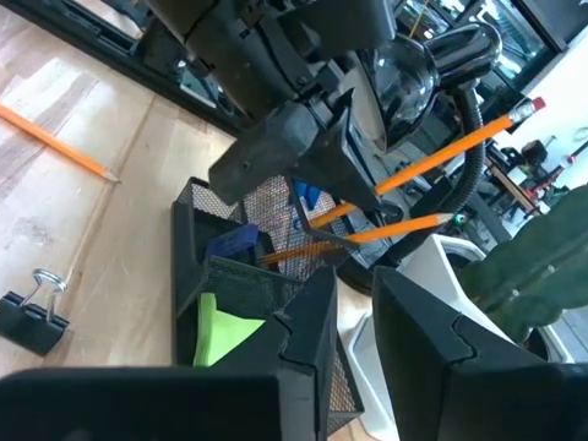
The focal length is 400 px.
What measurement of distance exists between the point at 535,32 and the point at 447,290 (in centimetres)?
542.8

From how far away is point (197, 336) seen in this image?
26.7 cm

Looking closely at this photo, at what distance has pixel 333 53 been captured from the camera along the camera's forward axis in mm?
224

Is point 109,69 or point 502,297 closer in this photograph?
point 502,297

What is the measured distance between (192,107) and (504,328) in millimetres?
428

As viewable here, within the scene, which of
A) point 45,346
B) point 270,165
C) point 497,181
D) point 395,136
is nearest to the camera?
point 270,165

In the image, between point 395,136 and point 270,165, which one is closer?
point 270,165

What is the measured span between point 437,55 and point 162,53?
12.41 inches

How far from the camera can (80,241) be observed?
0.919ft

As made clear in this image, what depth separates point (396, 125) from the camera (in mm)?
372

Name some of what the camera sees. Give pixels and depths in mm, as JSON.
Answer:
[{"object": "binder clip", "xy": [27, 317], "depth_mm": 210}]

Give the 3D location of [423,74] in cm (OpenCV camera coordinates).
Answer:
(12.6, -14.3, 37.6)

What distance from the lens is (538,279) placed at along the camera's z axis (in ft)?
0.84

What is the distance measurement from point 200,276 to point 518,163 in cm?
378.8

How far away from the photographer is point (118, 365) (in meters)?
0.23

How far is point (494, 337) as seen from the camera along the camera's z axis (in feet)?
0.21

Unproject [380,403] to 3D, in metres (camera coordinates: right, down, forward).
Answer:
(0.068, 0.142, 0.304)

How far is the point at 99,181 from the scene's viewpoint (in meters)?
0.33
